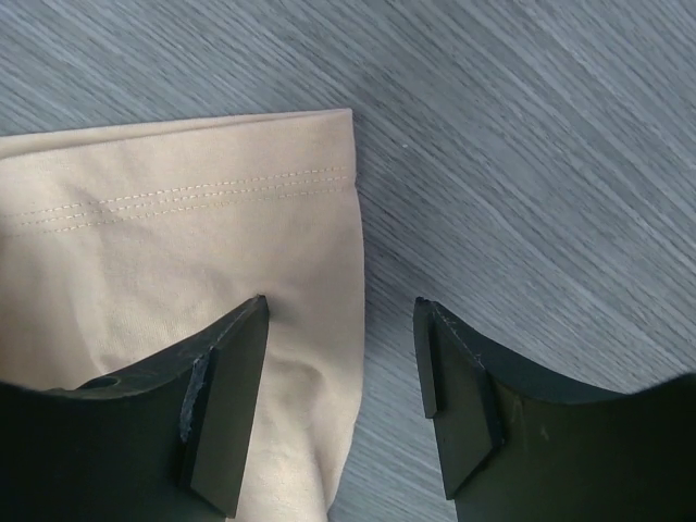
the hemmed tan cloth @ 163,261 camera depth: 15 cm.
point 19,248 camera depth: 14 cm.
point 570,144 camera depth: 15 cm.
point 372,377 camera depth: 17 cm.
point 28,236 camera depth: 14 cm.
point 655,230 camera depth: 16 cm.
